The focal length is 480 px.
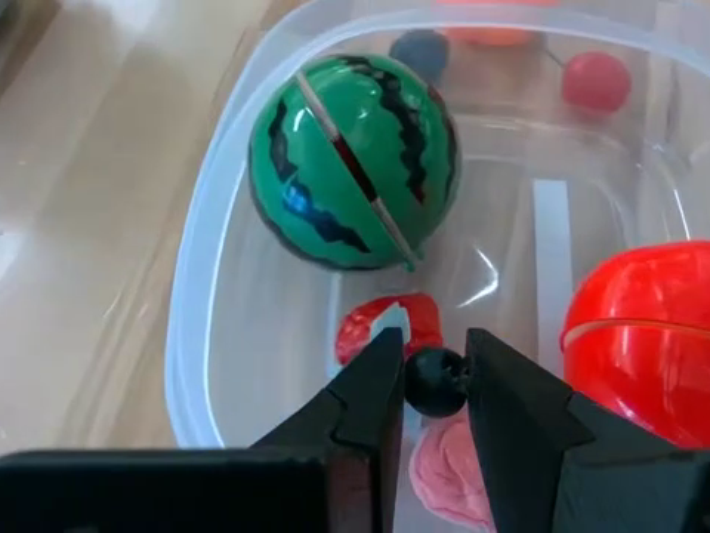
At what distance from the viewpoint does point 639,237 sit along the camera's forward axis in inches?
6.40

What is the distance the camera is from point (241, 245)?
7.16 inches

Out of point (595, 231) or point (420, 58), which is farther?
point (420, 58)

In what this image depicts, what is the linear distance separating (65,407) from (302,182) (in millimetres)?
122

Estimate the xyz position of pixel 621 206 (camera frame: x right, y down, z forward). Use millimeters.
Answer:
(98, -22, 167)

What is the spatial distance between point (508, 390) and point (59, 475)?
0.059 metres

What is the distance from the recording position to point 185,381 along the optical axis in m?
0.158

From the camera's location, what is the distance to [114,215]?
0.635ft

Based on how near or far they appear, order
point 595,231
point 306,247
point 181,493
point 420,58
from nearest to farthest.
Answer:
1. point 181,493
2. point 306,247
3. point 595,231
4. point 420,58

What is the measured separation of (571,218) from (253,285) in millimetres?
118

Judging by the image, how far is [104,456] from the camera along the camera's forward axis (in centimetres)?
3.7

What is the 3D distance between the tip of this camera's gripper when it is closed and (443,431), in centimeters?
2.9

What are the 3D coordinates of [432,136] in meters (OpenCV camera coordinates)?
(0.020, -0.034, 0.124)

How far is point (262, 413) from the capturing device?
0.532 ft

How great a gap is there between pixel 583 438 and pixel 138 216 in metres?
0.179

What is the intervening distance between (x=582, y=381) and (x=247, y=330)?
0.365ft

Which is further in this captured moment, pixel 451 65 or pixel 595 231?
pixel 451 65

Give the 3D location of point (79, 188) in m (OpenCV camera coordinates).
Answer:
(-0.109, -0.031, 0.199)

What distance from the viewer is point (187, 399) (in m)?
0.156

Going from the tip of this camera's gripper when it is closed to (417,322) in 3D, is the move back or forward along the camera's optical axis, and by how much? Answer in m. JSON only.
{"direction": "forward", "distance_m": 0.027}

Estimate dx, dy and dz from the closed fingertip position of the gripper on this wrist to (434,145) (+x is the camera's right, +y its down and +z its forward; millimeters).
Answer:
(1, -52, 16)

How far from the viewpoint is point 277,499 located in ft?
0.120

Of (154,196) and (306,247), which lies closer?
(306,247)

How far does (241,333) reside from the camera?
17.1cm

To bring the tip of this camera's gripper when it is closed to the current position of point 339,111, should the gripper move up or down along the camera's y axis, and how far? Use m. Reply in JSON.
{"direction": "up", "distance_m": 0.058}

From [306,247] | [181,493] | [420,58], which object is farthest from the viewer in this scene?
[420,58]

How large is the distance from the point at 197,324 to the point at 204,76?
0.367ft
